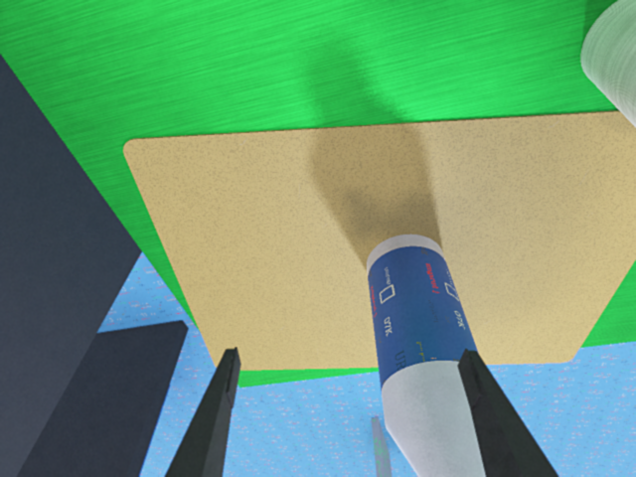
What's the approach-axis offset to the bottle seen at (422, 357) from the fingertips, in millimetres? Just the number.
60

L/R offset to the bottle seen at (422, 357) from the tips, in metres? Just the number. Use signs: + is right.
0.052

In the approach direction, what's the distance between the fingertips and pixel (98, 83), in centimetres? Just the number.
18.2

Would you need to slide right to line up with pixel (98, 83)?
No.

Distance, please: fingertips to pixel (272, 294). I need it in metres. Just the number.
0.253

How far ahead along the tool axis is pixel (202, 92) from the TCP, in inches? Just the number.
7.1

